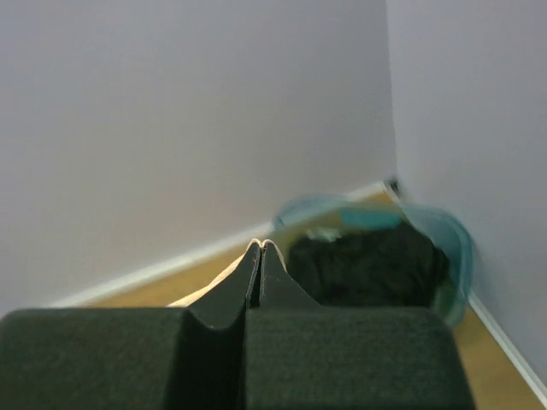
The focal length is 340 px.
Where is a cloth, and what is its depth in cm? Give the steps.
Location: (391, 266)
Endpoints: (287, 264), (449, 264)
Size in the image = 449 - 287 = 162 px
Actual size: about 30.5 cm
Distance = focal length * actual size / size in the image = 340 * 30.5 / 162 = 64.0 cm
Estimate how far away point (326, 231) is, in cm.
74.0
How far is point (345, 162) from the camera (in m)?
0.751
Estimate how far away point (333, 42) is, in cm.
57.3
